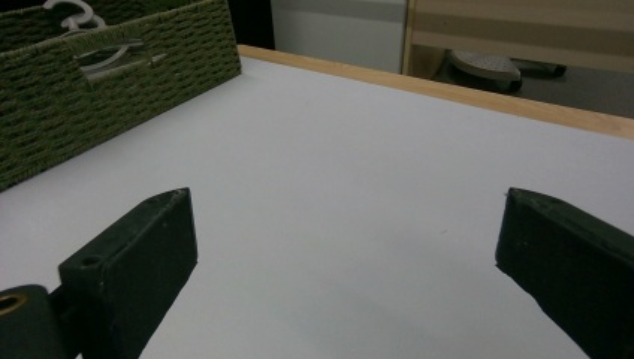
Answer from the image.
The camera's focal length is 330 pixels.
Depth order question: does the point at (432,311) come after the point at (127,69) going away from the camera? nope
Depth reading at the point at (287,48)? approx. 176.1 cm
How far is the point at (127,69) to the point at (260,201)? approx. 26.2 cm
